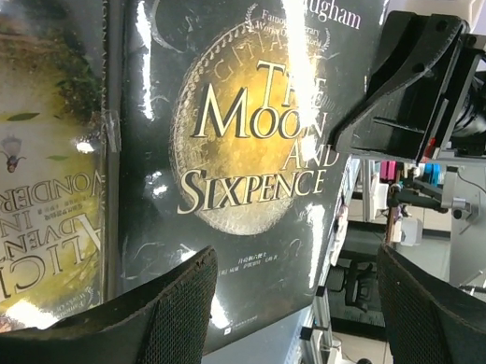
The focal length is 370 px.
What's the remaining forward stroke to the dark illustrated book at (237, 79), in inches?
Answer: I'd say 2.6 in.
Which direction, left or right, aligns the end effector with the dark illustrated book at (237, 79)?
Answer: Pretty sure it's left.
